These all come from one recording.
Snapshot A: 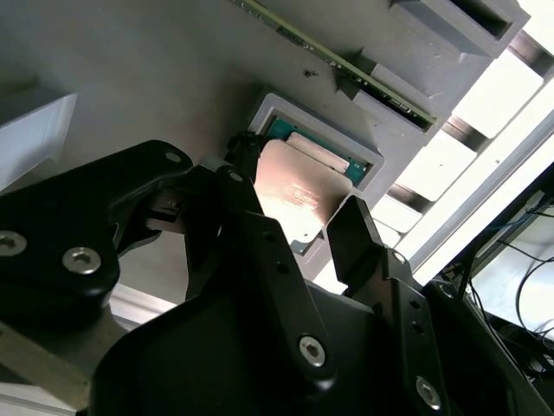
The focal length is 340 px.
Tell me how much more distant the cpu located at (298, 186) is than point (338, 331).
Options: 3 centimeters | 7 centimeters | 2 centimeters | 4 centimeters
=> 7 centimeters
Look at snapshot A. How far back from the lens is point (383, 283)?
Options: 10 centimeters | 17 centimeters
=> 10 centimeters
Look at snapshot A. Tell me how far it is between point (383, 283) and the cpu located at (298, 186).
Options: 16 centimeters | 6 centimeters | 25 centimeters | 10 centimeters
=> 6 centimeters
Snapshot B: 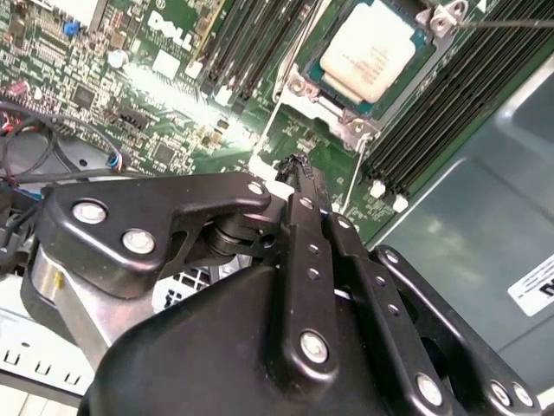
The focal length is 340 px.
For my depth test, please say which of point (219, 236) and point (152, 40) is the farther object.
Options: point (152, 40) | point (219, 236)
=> point (152, 40)
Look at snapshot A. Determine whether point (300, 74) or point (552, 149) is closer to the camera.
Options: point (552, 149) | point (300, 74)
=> point (300, 74)
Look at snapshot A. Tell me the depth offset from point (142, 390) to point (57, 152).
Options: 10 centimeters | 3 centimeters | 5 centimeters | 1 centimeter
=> 10 centimeters
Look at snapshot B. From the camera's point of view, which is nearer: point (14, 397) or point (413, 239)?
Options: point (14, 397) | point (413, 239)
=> point (413, 239)
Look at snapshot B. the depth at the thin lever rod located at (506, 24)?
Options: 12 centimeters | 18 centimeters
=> 18 centimeters
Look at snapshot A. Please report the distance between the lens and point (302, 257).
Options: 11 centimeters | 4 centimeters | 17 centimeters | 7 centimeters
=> 17 centimeters
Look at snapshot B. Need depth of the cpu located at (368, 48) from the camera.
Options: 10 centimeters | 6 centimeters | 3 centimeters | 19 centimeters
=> 19 centimeters
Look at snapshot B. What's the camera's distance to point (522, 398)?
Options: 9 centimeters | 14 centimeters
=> 9 centimeters
